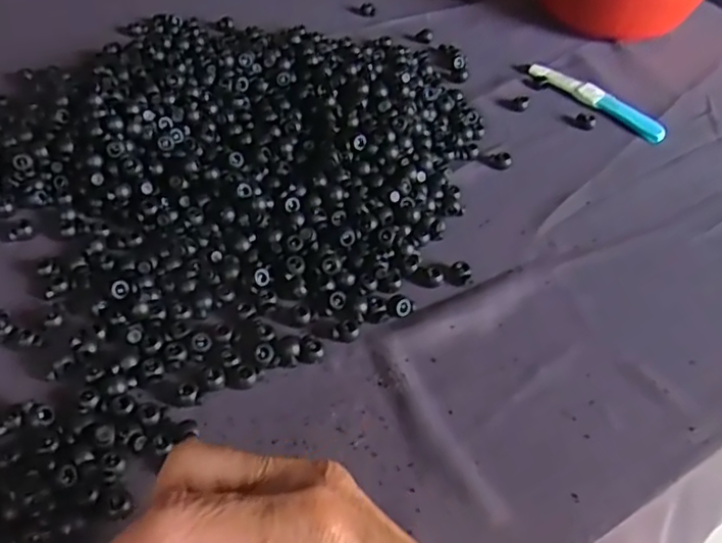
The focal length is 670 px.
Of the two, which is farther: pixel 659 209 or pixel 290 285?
pixel 659 209

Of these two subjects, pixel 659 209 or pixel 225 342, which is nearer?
pixel 225 342

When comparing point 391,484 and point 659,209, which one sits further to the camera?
point 659,209

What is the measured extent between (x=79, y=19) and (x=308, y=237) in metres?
0.385

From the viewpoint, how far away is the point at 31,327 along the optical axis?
421 mm

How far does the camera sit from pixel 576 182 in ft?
1.880

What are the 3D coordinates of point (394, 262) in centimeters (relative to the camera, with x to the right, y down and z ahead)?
(2.4, -0.6, 48.3)

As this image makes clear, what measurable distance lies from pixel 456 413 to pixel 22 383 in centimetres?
26.1

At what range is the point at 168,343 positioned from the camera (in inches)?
16.58

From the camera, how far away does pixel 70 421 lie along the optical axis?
1.245 ft

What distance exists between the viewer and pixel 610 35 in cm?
71.4

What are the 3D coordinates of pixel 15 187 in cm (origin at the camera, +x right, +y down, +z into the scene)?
(-25.8, -6.3, 50.1)

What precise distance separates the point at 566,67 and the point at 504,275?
0.992 feet

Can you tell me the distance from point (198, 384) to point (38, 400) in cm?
9.1

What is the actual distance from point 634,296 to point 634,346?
45mm

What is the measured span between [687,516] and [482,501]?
0.456ft

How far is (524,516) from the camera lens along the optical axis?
0.379 metres

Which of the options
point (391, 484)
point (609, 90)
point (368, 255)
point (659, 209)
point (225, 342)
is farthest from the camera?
point (609, 90)

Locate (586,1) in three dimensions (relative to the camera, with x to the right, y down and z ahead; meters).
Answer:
(0.229, -0.273, 0.679)

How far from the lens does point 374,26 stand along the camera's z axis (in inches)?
28.35

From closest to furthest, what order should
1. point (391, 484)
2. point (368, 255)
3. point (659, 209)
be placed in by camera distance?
point (391, 484) < point (368, 255) < point (659, 209)

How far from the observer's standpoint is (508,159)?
0.575 meters

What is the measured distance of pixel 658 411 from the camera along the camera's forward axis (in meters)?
0.433
